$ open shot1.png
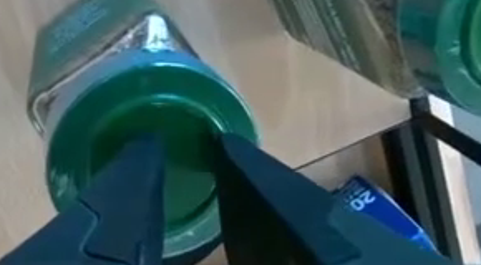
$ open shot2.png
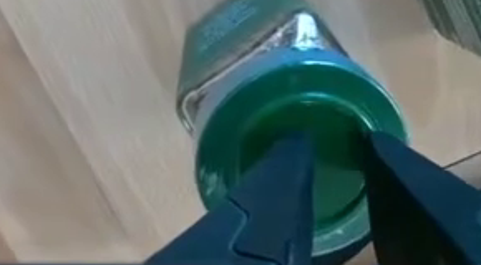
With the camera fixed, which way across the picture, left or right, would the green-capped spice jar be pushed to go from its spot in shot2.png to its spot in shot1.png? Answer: left
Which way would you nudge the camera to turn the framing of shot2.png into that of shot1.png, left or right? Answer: right
